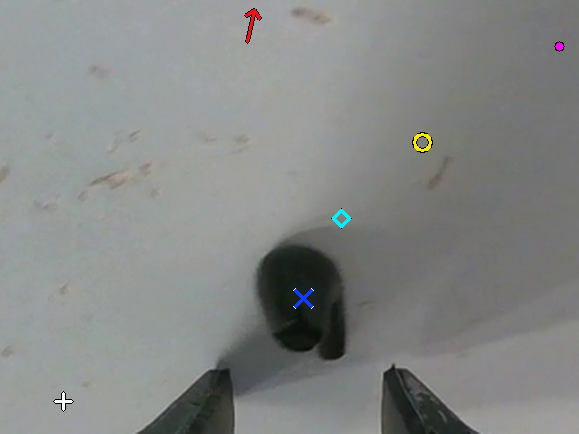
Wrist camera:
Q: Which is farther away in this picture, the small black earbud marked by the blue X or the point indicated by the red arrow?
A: The small black earbud marked by the blue X.
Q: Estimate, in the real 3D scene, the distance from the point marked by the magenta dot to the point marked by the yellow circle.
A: 2.6 centimetres.
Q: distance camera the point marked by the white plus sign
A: 14.2 centimetres.
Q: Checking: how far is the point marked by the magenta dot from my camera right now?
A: 11.8 centimetres.
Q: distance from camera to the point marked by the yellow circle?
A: 12.4 centimetres.
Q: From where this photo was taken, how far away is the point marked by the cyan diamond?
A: 12.9 centimetres.
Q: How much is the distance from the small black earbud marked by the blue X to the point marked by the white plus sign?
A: 5.5 centimetres.
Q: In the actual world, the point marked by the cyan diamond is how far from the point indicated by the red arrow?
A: 4.0 centimetres.
